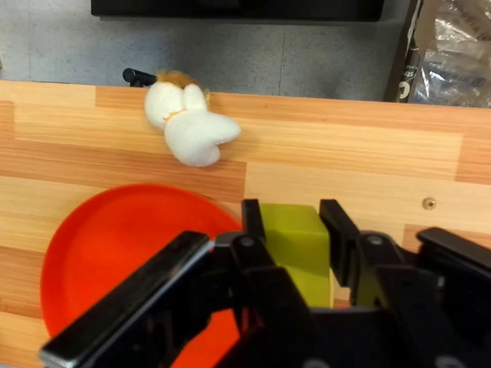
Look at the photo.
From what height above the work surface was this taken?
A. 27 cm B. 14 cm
A. 27 cm

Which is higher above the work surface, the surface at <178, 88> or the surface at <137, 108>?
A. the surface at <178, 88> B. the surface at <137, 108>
A. the surface at <178, 88>

